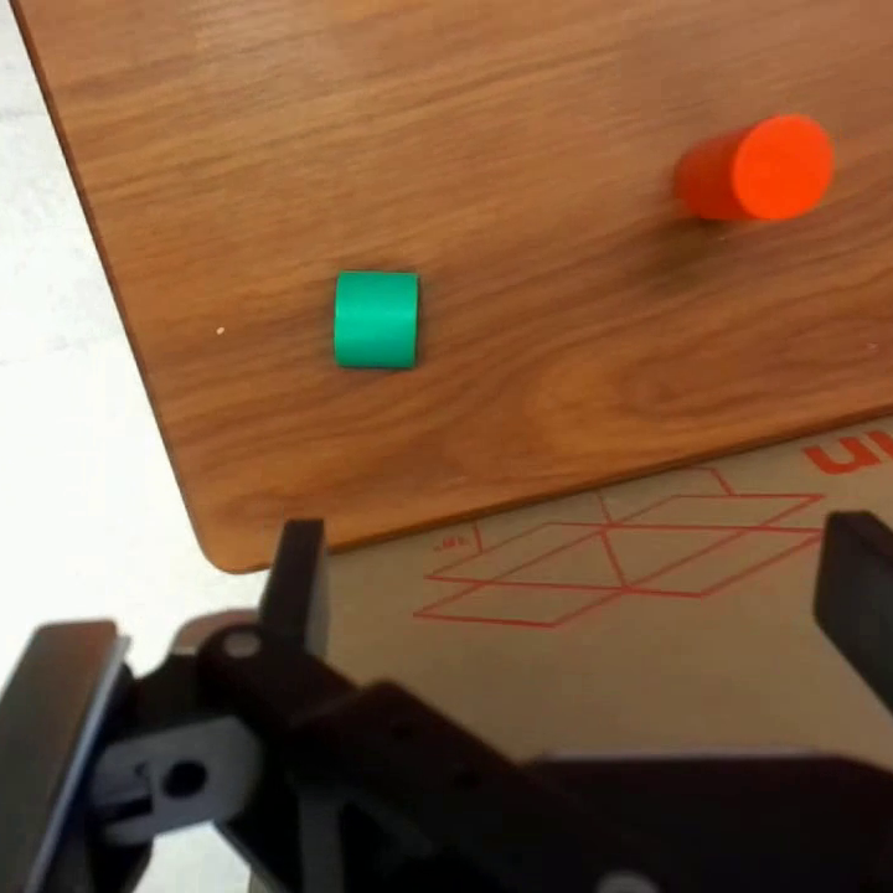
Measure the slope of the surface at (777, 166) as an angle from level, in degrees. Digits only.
4

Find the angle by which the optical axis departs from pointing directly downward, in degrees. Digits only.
14

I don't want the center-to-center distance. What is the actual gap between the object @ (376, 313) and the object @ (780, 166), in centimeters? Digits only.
9.6

